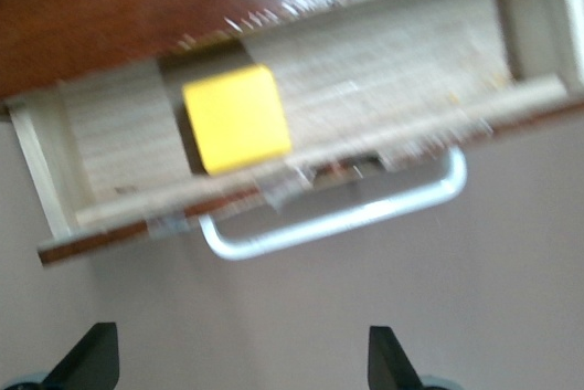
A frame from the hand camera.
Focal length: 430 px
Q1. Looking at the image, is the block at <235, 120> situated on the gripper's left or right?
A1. left

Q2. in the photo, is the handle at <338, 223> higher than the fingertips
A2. Yes

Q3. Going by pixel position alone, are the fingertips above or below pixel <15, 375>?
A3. Above

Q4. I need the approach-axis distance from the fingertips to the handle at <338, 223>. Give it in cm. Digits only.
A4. 13.9

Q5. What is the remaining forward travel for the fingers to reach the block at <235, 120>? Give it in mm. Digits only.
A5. 91

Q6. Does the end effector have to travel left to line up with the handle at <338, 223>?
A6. No

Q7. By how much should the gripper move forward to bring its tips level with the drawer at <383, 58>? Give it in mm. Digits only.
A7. 148

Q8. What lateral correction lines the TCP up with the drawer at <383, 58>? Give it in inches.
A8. 3.4 right

